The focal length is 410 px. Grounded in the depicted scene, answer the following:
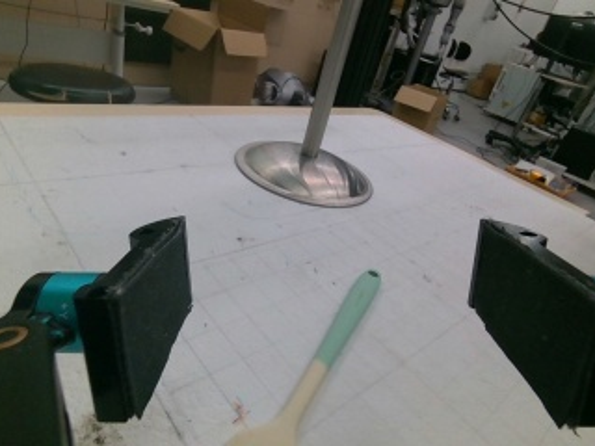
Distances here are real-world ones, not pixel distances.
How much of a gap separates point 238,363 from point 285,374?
0.080ft

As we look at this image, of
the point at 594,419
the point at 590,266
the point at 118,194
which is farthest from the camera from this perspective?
the point at 590,266

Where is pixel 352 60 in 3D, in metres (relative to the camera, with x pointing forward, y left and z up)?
(1.522, -0.206, 0.614)

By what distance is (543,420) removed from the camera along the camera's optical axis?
0.22 metres

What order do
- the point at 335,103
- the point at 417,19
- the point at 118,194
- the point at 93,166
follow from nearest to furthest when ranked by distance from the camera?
the point at 118,194, the point at 93,166, the point at 335,103, the point at 417,19

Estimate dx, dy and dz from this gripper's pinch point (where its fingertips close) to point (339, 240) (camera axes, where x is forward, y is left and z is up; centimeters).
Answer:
(21.7, -2.6, -0.7)

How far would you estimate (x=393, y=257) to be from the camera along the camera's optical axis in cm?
32.9

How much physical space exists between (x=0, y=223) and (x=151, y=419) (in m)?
0.17

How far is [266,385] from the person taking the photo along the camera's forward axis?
0.20m

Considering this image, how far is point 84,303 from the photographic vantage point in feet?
0.21

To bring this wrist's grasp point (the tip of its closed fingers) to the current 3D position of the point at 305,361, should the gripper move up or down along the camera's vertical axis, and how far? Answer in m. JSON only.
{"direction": "down", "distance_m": 0.067}

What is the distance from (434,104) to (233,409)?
3036mm

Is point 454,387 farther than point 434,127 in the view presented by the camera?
No

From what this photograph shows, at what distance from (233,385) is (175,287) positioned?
0.12 metres

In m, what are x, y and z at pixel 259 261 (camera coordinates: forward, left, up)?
(0.279, 0.026, -0.026)

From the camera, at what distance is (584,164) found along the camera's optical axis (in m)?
2.99

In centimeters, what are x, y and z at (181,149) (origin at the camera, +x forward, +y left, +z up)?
(40.3, 11.7, 7.4)

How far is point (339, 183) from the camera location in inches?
16.35

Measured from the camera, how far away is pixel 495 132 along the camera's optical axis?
3465 mm

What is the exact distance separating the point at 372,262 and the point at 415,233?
8.3 cm

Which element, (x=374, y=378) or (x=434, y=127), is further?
(x=434, y=127)

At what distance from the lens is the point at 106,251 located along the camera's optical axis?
0.25 metres

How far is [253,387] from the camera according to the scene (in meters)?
0.19

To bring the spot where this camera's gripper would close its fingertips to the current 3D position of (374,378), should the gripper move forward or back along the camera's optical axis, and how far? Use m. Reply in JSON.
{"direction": "forward", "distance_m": 0.104}

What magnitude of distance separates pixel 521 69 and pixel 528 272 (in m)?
4.32

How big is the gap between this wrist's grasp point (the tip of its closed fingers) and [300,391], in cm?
11.4

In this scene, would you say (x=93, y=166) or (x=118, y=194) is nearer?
(x=118, y=194)
